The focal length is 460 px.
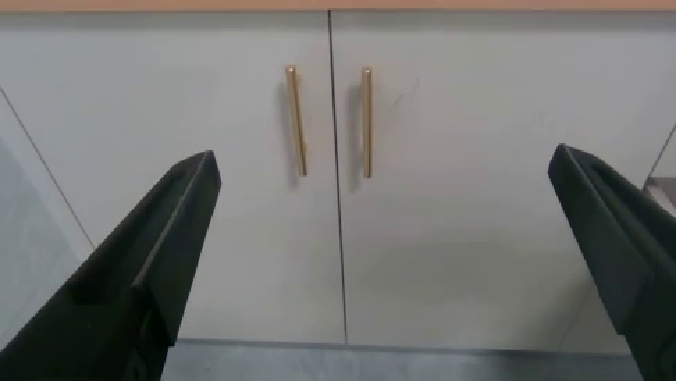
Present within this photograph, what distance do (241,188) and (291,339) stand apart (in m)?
0.373

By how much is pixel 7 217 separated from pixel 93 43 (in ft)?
0.900

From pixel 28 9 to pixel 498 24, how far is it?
17.45 inches

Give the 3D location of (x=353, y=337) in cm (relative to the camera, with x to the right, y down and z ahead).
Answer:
(2.9, 26.4, 82.5)

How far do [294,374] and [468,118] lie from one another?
0.644 meters

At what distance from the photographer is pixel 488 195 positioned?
58.6 centimetres

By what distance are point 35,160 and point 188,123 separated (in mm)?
207

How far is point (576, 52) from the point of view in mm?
446

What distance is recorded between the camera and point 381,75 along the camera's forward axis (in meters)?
0.471

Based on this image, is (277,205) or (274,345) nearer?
(277,205)

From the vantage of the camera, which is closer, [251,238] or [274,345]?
[251,238]

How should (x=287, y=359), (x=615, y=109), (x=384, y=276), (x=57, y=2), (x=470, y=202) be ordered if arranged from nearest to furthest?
1. (x=57, y=2)
2. (x=615, y=109)
3. (x=470, y=202)
4. (x=384, y=276)
5. (x=287, y=359)

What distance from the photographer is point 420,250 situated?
664mm

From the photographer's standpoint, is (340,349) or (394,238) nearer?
(394,238)

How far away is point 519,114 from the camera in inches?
19.71

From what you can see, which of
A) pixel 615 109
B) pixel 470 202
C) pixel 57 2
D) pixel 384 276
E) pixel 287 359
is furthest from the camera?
pixel 287 359

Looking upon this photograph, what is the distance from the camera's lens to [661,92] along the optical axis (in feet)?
1.564

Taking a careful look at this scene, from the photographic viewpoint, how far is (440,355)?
3.062ft

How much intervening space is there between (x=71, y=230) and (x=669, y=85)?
76.2 centimetres

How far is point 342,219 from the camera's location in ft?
2.038

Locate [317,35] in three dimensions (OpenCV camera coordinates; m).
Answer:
(-0.020, -0.151, 0.441)

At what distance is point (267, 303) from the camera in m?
0.757

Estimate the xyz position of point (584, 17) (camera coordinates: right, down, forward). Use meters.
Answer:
(0.234, -0.164, 0.419)
